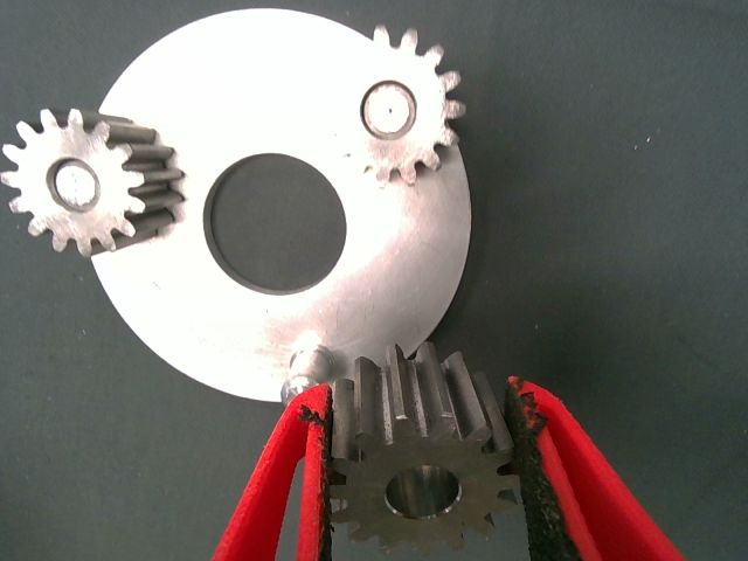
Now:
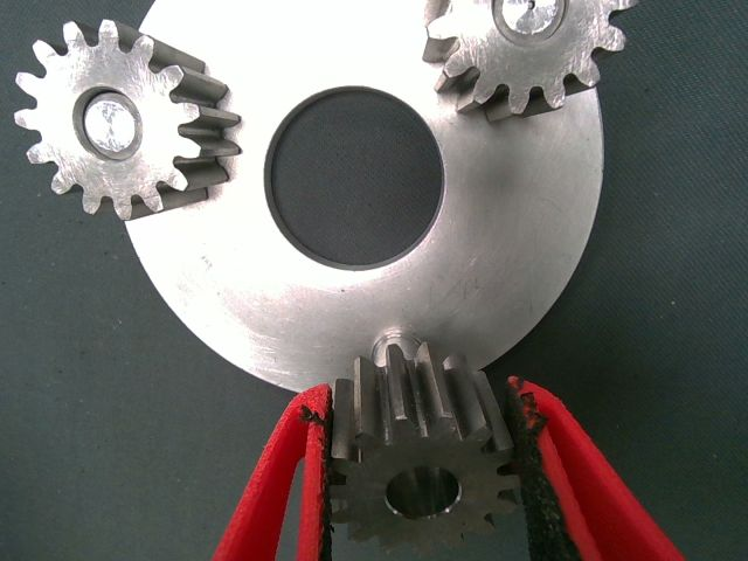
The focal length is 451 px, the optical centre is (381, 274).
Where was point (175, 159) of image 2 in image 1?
[126, 213]
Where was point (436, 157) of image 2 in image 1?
[339, 208]
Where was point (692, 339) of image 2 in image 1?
[554, 355]
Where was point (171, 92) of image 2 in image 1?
[122, 164]
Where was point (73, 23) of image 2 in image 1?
[48, 110]
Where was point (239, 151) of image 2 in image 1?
[183, 199]
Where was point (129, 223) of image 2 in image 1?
[92, 257]
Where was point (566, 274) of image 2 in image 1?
[445, 302]
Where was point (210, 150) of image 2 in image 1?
[157, 203]
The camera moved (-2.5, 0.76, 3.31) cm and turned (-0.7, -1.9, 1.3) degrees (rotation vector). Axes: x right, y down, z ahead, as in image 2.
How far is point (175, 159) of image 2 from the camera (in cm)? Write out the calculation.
Same point in image 1: (126, 213)
Lens distortion: small
With the camera's turn undone = (126, 213) rotated by (0.7, 1.9, -1.3) degrees = (144, 214)
Shift in y = 214 - 159 = 55 px
Pixels from centre = 214 - 274 = -60 px
Depth = (focal length * move down - pixels from centre * move ahead) / shift = (451 * 0.76 - (-60) * 3.31) / 55 = (342.76 - (-198.6)) / 55 = 541.36 / 55 = 9.8 cm
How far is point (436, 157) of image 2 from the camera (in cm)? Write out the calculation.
Same point in image 1: (339, 208)
Lens distortion: small
With the camera's turn undone = (339, 208) rotated by (0.7, 1.9, -1.3) degrees = (352, 203)
Shift in x = 352 - 436 = -84 px
Pixels from centre = 352 - 381 = -29 px
Depth = (focal length * move right - pixels from centre * move ahead) / shift = (451 * (-2.5) - (-29) * 3.31) / (-84) = (-1127.5 - (-95.99)) / (-84) = -1031.51 / (-84) = 12.3 cm
